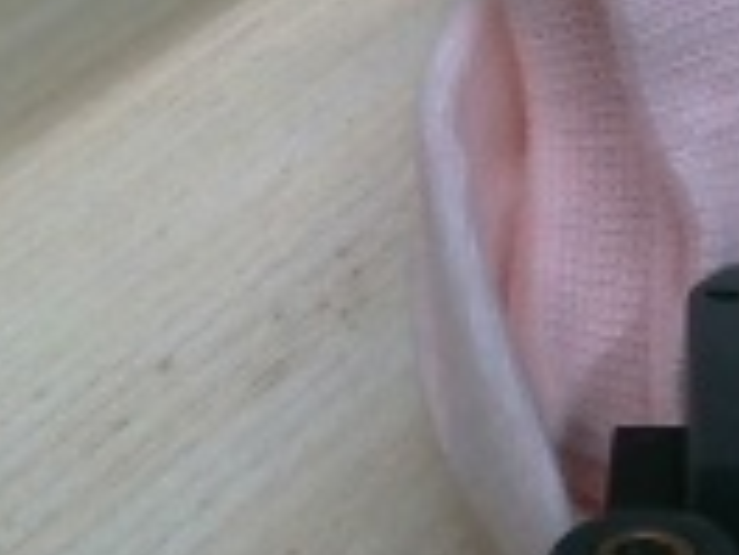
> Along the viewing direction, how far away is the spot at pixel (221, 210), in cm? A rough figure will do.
13 cm
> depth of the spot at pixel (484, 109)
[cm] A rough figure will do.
10 cm
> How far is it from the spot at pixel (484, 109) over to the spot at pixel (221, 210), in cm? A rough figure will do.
4 cm
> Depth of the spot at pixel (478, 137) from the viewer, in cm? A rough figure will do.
10 cm
